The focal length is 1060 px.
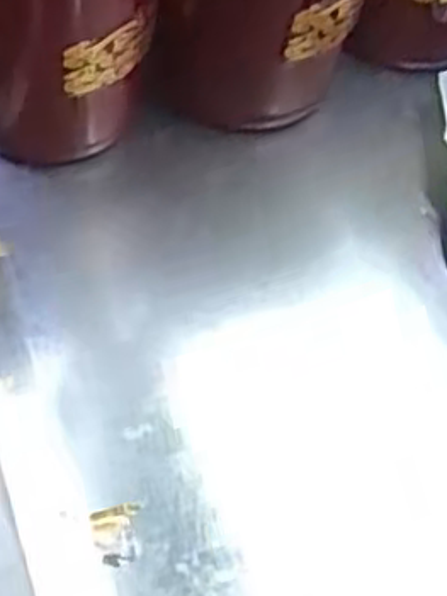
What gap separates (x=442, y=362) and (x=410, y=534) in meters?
0.066

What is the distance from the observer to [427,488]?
14.20 inches

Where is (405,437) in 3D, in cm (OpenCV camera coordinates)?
(6.0, 4.6, 37.0)

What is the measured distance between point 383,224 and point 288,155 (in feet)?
0.163

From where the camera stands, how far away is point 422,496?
35.8 cm

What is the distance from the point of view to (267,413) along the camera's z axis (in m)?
0.366

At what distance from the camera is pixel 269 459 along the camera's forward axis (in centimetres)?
35.8

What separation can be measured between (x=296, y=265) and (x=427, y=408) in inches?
2.76

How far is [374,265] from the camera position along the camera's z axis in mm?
408

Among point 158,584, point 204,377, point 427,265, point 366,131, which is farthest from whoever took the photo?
point 366,131

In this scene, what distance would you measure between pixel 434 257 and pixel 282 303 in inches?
2.45

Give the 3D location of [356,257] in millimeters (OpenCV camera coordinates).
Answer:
(50, -16, 410)

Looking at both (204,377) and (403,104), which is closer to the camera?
(204,377)

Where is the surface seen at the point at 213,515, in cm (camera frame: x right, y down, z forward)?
(-0.4, 6.8, 34.4)

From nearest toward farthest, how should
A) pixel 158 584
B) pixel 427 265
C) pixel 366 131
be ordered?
pixel 158 584, pixel 427 265, pixel 366 131

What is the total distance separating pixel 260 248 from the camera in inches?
16.06

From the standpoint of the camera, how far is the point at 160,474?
0.350m

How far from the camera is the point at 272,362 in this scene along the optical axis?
1.245ft

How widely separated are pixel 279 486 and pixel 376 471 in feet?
0.109

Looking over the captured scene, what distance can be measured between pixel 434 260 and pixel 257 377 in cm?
8.7

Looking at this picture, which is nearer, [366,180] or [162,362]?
[162,362]

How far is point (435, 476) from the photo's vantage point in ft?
1.192

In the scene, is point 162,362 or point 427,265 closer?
point 162,362
